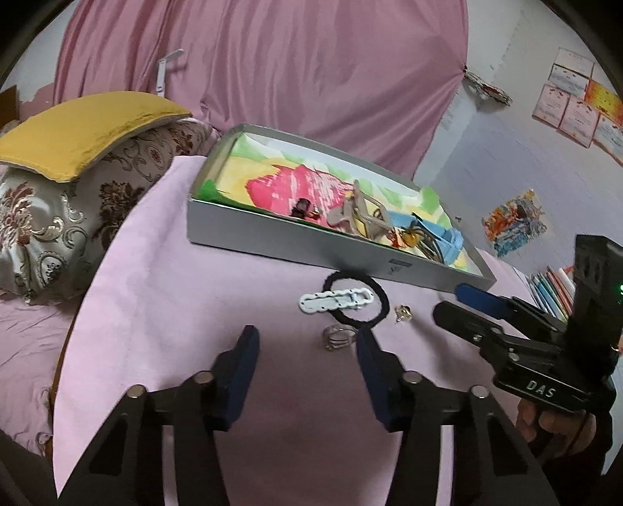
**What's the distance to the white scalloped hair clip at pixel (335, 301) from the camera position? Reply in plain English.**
It's roughly 15.9 cm from the lens.

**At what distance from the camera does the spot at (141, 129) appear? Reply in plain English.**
The depth is 36.6 cm.

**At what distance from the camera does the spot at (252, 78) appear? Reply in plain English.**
I'd estimate 87.7 cm.

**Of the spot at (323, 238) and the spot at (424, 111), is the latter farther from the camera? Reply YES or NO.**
YES

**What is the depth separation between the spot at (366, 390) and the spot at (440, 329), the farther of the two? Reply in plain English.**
By about 6.3 cm.

